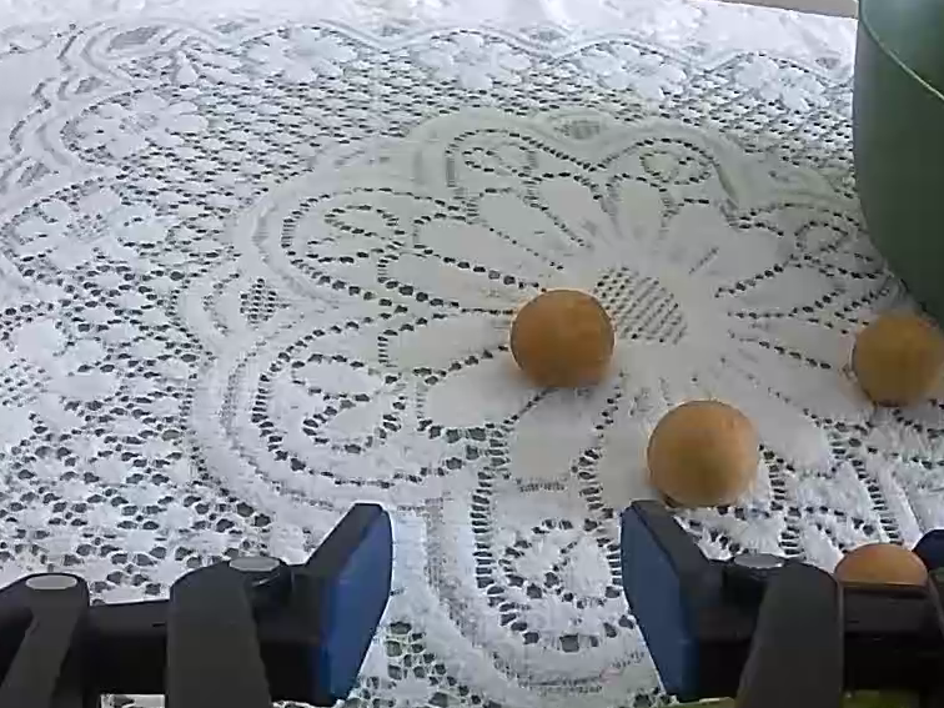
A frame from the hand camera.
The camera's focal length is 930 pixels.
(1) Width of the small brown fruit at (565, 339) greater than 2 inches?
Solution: no
